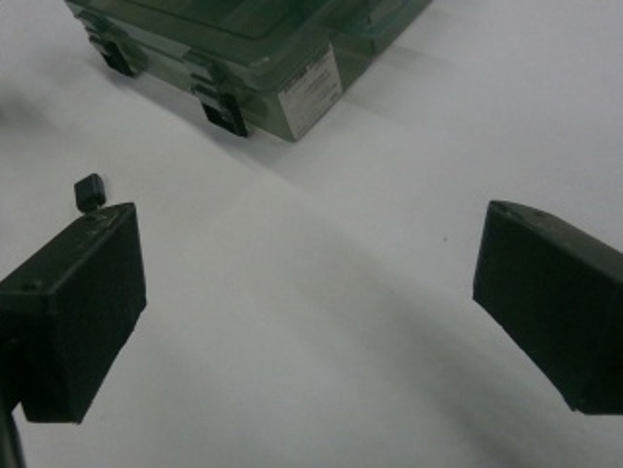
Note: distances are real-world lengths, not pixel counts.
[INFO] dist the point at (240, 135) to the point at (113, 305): 13.8 centimetres
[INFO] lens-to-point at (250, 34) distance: 17.4 centimetres
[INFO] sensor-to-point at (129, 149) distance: 23.2 centimetres
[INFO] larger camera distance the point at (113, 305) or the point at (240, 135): the point at (240, 135)
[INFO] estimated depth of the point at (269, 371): 14.7 centimetres
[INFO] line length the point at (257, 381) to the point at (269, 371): 0.5 centimetres
